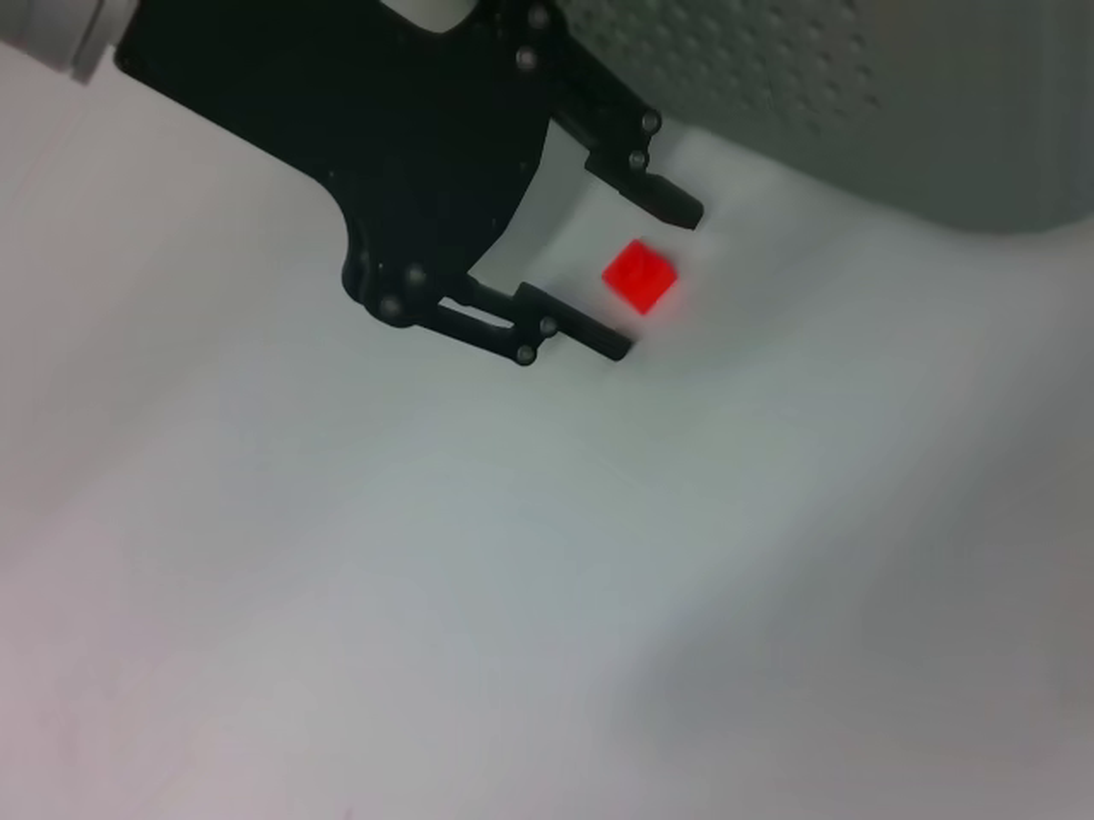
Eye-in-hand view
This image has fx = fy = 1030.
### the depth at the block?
In this image, the depth of the block is roughly 30.3 cm.

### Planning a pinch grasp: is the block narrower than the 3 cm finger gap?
Yes

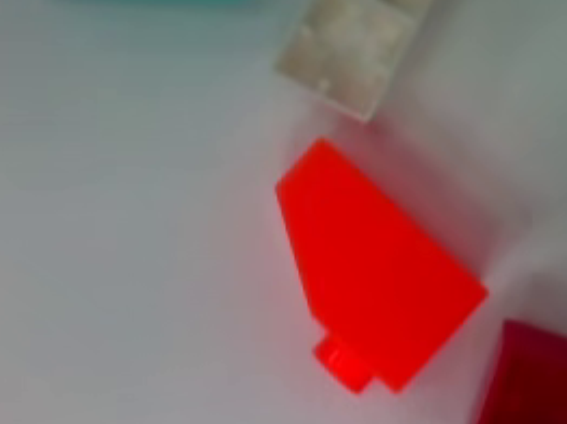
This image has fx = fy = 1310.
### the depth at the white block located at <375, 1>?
In this image, the depth of the white block located at <375, 1> is roughly 18.5 cm.

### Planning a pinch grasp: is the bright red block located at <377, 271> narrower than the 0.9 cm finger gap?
No

